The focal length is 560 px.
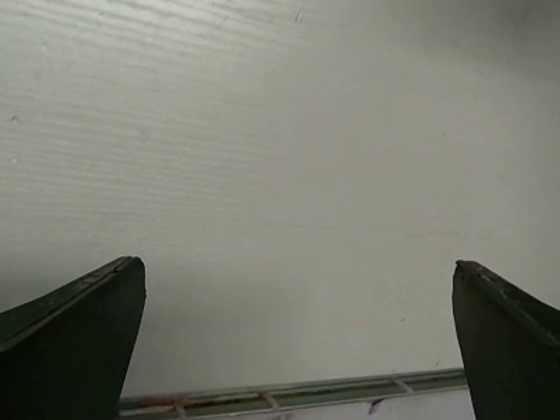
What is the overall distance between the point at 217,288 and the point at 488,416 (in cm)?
19.4

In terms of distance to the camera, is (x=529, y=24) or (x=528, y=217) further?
(x=528, y=217)

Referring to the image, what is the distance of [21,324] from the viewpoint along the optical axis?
9.9 cm

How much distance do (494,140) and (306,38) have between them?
0.476ft

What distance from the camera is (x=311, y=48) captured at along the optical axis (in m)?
0.289

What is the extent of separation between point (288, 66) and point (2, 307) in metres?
0.177

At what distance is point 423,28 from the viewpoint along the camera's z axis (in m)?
0.314

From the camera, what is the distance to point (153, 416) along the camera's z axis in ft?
0.953

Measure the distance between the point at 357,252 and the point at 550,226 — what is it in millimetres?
159

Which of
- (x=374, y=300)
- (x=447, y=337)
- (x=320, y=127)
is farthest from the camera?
(x=447, y=337)

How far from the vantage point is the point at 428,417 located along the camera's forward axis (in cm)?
36.3

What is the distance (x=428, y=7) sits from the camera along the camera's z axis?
0.312 m

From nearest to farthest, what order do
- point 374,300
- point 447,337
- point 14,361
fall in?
1. point 14,361
2. point 374,300
3. point 447,337

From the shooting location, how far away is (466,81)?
331 millimetres

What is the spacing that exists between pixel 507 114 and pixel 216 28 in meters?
0.196

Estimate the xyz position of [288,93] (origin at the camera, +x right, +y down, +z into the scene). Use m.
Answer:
(0.005, -0.061, 0.289)

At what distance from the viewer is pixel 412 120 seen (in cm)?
32.1

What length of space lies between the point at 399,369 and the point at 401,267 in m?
0.069

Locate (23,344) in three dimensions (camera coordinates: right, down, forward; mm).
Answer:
(-42, 22, 93)

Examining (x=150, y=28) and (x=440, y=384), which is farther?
(x=440, y=384)

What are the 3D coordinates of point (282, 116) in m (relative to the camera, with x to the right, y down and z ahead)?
(0.002, -0.049, 0.290)

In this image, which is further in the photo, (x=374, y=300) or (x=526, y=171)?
(x=526, y=171)

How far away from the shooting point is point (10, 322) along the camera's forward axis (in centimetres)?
10.1
